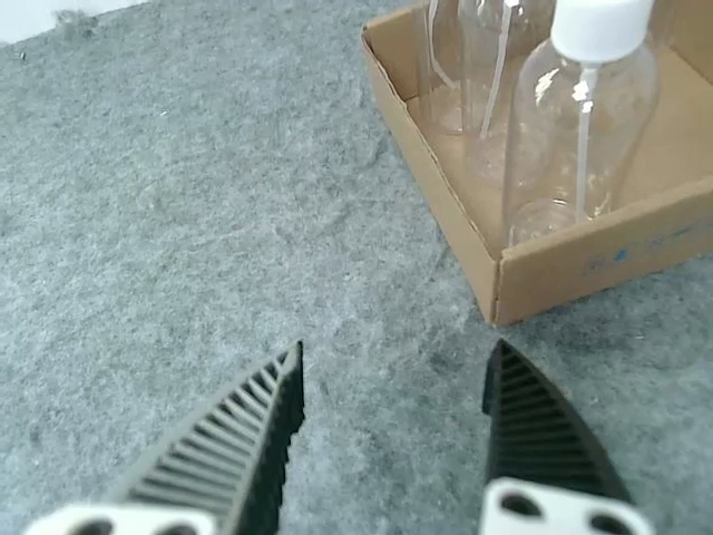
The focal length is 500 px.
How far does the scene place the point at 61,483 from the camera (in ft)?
0.653

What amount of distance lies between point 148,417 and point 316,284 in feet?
0.281

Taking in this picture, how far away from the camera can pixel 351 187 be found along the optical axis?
0.228 metres

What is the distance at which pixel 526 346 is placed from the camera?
0.183 m

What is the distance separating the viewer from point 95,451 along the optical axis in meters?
0.202

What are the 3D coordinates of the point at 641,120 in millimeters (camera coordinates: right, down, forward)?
(83, -43, 145)

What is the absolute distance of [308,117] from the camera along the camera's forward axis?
25.2cm

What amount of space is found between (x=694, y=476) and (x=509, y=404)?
0.100 m

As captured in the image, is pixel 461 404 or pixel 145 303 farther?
pixel 145 303

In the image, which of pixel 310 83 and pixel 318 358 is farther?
pixel 310 83

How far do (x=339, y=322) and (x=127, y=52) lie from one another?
0.227 m

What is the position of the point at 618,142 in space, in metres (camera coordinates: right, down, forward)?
(0.078, -0.038, 0.149)

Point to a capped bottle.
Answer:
(580, 135)

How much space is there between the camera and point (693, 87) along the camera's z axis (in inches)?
8.30

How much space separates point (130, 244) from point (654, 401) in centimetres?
22.7

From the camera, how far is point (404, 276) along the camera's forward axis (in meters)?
0.204

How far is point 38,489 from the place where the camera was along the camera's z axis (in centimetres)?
20.0

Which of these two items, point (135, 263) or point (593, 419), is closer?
point (593, 419)
